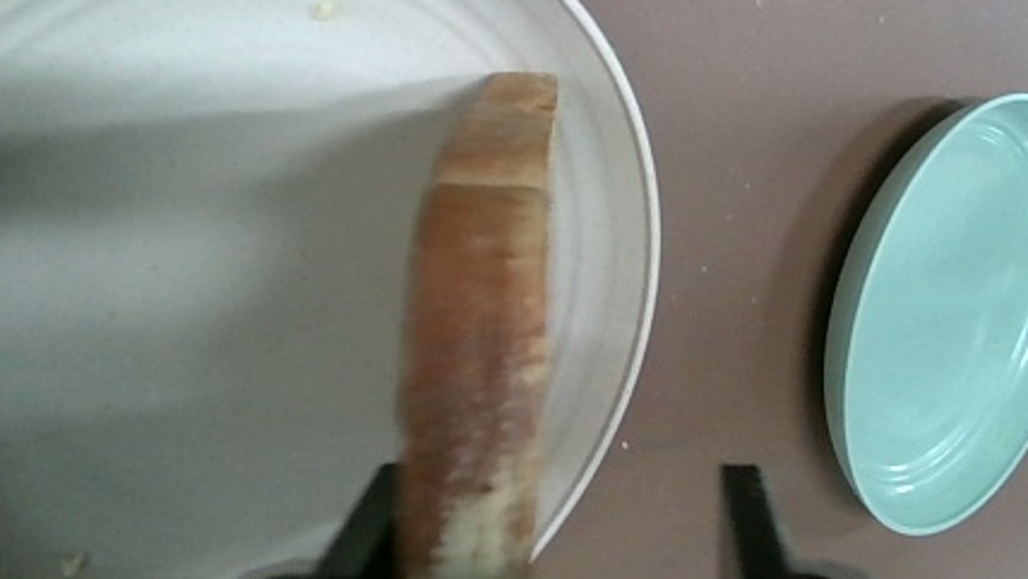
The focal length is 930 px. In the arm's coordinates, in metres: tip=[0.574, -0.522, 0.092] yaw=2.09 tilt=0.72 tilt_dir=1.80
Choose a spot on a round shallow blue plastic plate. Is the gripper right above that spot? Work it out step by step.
Round shallow blue plastic plate: pixel (961, 294)
Where the gripper would land: (343, 331)
Offset right in the picture ≈ 0.298 m
Offset up in the picture ≈ -0.082 m (as if seen from straight overhead; perspective puts the point's pixel above the landing spot)
Picture right, in the arm's axes = (cos(yaw), sin(yaw)) = (cos(2.09), sin(2.09)) = (-0.496, 0.868)
Picture up, in the arm's axes = (-sin(yaw), cos(yaw)) = (-0.868, -0.496)
Move = offset right × picture right + offset up × picture up = 0.298 × (-0.496, 0.868) + (-0.082) × (-0.868, -0.496) = (-0.077, 0.299) m
Target = tip + move = (0.574, -0.522) + (-0.077, 0.299) = (0.497, -0.223) m
Length of the move = √((-0.077)² + 0.299²) = 0.309 m
Lined up (within 0.02 m)? 0.309 ≥ 0.02, so no
